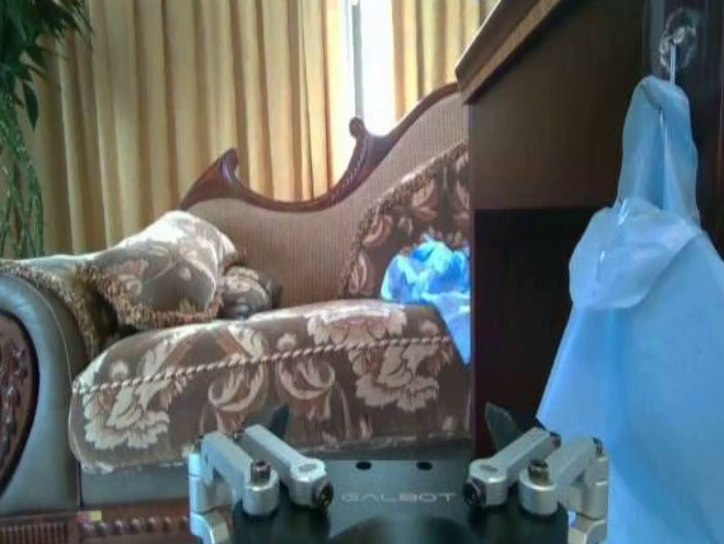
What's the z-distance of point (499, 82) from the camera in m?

0.50 m

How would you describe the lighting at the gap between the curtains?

The gap between the curtains is very bright and appears overexposed.

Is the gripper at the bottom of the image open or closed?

The gripper is open, with its two fingers held apart.

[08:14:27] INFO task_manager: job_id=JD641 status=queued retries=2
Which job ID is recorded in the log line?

JD641

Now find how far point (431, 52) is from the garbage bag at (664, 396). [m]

2.41 m

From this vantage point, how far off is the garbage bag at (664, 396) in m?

0.22 m

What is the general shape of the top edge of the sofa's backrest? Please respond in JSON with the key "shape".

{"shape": "curved"}

